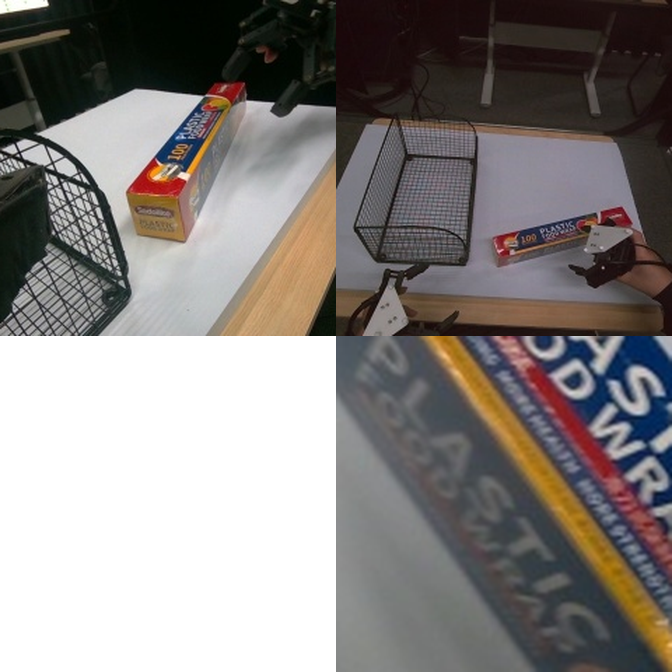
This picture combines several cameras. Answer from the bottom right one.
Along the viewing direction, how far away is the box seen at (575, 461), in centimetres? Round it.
15 centimetres
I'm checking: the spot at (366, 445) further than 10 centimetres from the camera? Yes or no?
yes
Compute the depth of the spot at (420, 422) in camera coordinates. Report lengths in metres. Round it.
0.16 metres
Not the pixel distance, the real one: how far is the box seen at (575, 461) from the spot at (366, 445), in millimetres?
66 millimetres
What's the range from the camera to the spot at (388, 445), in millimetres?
180 millimetres
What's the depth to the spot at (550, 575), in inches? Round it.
6 inches
